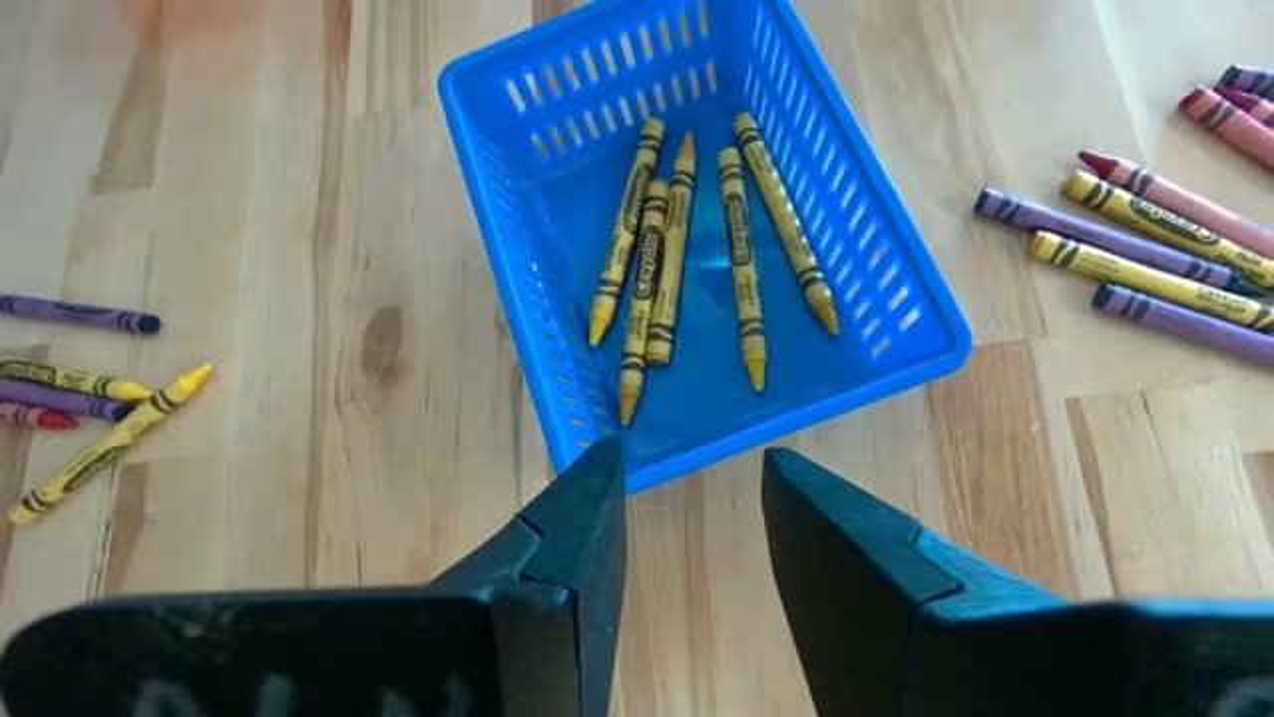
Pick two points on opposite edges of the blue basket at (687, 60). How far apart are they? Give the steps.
Real span ≈ 11.2 cm
Edge pixels: (501, 292), (870, 149)
Span in pixels = √((870 - 501)² + (292 - 149)²) = 396 px
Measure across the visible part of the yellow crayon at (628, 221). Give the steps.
Real span ≈ 9.3 cm
Edge pixels: (594, 346), (656, 119)
Span in pixels = √((656 - 594)² + (346 - 119)²) = 235 px
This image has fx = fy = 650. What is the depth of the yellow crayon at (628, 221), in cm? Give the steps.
Depth = focal length × real span / span in pixels = 650 × 9.3 / 235 = 25.7 cm
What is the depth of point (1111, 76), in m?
0.237
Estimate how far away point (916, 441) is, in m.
0.214
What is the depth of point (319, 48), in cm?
29.8
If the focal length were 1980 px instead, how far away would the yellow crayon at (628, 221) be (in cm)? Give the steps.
Depth = focal length × real span / span in pixels = 1980 × 9.3 / 235 = 78.4 cm
